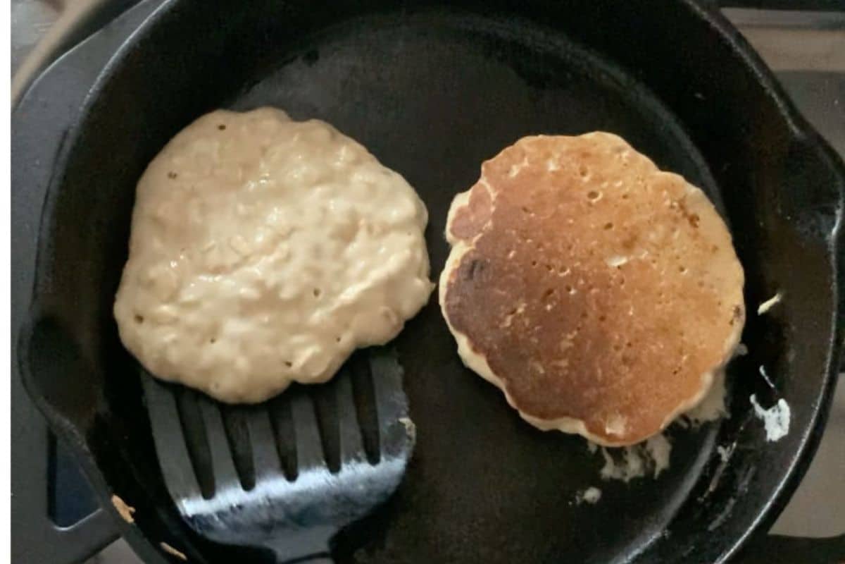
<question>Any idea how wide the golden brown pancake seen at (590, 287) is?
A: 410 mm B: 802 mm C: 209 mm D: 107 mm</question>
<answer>D</answer>
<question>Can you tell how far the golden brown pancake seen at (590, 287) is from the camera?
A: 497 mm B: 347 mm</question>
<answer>A</answer>
